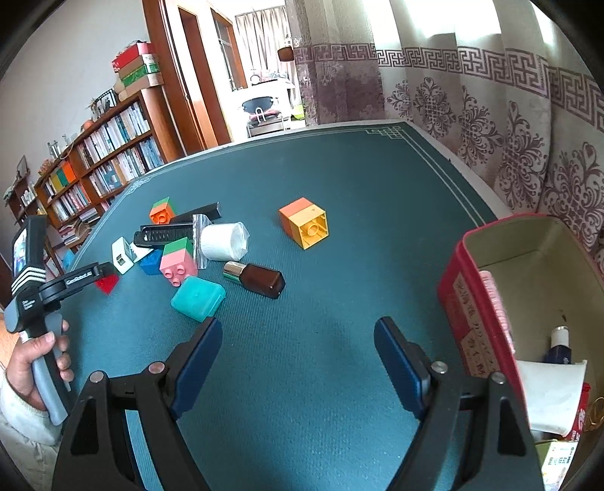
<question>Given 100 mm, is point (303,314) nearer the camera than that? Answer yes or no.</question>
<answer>no</answer>
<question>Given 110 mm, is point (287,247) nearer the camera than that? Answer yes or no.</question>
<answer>no</answer>
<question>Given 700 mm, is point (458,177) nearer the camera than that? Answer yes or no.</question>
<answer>yes</answer>
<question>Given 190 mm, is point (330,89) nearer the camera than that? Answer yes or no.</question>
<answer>no</answer>
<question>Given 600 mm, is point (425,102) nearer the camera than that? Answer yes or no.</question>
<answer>yes</answer>
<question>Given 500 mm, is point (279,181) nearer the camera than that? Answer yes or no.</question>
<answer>yes</answer>
